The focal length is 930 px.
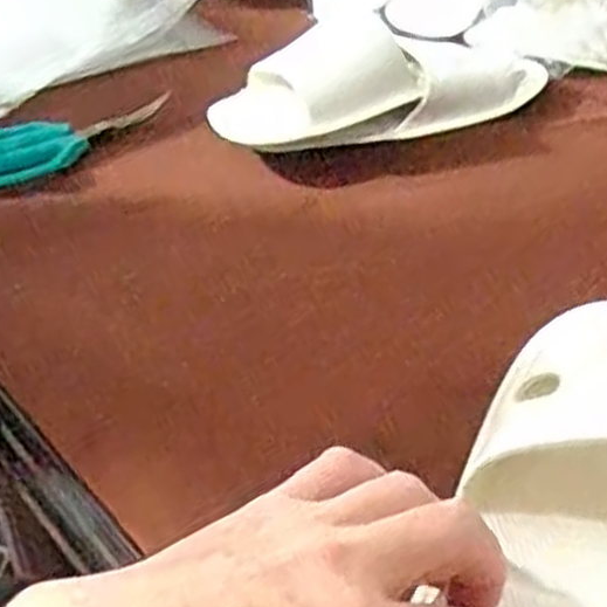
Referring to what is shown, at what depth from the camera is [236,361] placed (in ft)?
2.506

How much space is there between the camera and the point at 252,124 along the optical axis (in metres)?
0.593

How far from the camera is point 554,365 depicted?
1.226ft

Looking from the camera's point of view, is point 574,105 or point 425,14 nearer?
point 574,105

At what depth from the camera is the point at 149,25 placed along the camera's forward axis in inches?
31.27

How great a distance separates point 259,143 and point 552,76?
0.254 meters

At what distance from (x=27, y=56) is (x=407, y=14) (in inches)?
12.53

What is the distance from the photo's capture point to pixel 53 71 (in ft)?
2.380

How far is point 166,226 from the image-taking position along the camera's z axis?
65.4cm

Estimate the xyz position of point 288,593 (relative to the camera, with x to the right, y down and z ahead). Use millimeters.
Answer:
(-4, 78, 250)

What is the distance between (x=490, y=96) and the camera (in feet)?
2.153

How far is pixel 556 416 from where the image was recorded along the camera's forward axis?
33.9 cm

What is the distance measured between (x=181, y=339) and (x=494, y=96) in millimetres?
306

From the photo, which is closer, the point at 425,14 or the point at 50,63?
the point at 50,63

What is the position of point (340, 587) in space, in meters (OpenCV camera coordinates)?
(0.010, 0.076, 0.248)

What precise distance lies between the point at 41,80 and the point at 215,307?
0.220 m

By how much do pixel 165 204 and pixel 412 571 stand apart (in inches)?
16.15

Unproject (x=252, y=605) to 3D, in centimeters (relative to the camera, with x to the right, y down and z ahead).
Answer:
(-1.4, 8.0, 24.9)

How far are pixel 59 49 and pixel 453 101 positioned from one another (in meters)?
0.307

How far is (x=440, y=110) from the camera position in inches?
25.42
